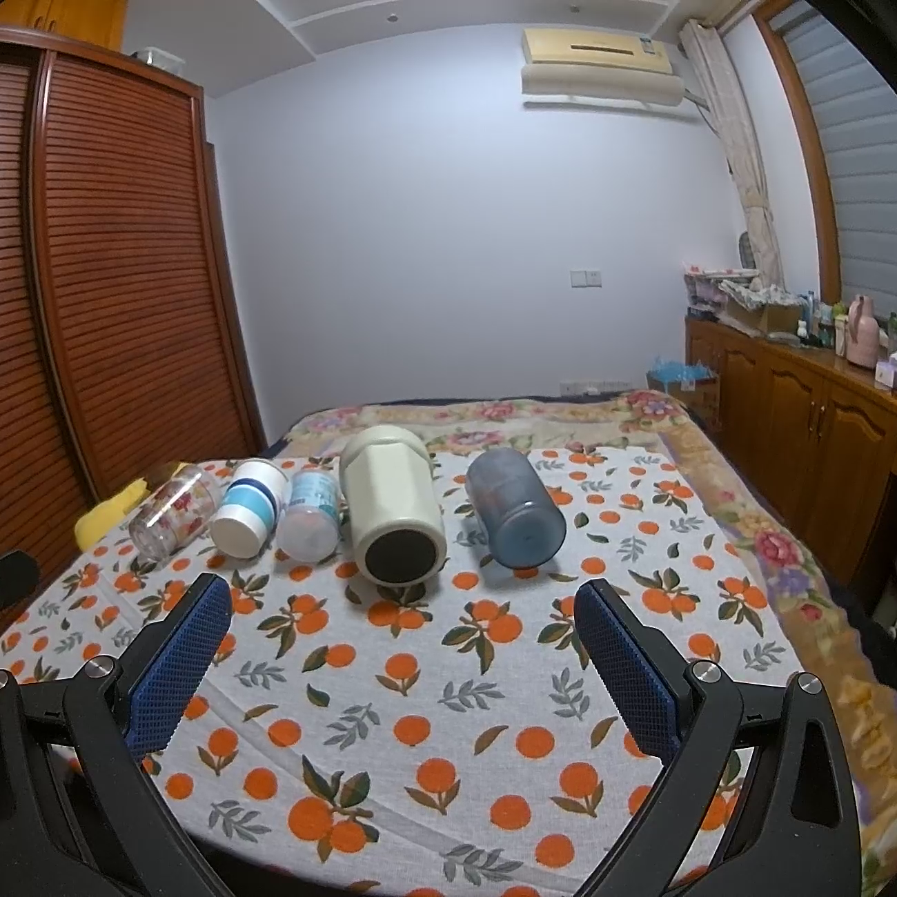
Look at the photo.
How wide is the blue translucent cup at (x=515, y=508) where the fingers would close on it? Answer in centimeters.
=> That'd be about 5.9 centimeters.
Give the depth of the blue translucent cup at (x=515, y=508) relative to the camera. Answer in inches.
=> I'd say 12.1 inches.
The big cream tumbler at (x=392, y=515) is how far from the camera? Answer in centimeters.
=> Its depth is about 30.0 centimeters.
